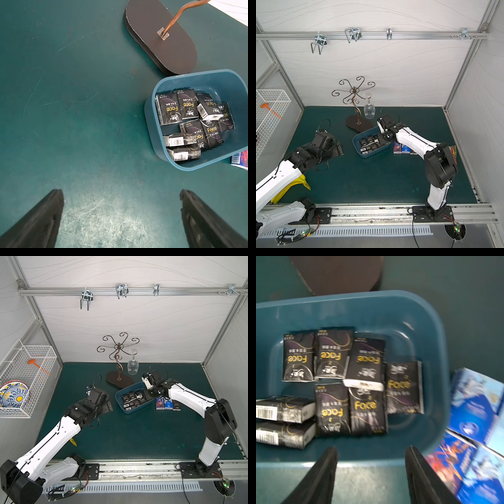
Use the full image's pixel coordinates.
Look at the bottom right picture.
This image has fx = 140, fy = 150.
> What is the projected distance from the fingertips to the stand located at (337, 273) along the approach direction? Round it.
19 centimeters from the fingertips.
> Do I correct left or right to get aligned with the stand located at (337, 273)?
Should be left.
